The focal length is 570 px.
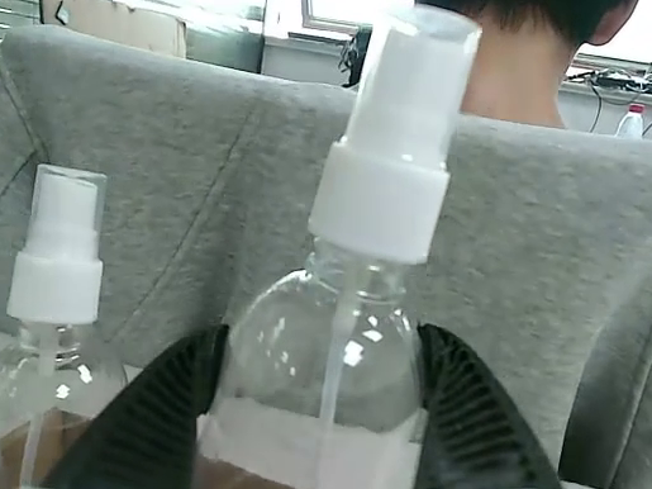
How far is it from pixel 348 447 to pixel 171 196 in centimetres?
25.3

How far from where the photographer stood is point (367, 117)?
0.335 ft

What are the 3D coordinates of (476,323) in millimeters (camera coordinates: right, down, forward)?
(75, 39, 283)

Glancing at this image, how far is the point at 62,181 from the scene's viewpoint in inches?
6.34

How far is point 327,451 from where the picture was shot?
11.4 centimetres

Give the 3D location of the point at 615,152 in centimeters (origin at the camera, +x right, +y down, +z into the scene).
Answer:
(12.2, -3.9, 24.3)

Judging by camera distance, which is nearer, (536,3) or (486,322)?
(486,322)

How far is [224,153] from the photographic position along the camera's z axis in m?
0.318

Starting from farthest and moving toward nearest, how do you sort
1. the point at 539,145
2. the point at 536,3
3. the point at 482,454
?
the point at 536,3
the point at 539,145
the point at 482,454

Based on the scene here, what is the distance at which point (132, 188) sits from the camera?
1.122ft

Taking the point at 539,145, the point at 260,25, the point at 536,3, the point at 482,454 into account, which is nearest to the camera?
the point at 482,454

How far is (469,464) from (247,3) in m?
2.287

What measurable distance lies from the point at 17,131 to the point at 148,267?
0.115 m

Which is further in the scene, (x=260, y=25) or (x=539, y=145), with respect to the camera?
(x=260, y=25)

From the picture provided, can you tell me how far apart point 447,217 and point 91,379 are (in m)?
0.172

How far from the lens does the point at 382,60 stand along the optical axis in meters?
0.099

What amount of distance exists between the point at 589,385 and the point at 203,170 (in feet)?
0.793

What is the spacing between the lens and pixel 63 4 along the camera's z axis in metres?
1.053

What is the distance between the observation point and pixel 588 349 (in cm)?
27.1

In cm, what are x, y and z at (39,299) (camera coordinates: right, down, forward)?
(-8.2, 1.6, 16.3)

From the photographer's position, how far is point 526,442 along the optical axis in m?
0.090

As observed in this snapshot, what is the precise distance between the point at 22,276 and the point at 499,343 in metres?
0.213
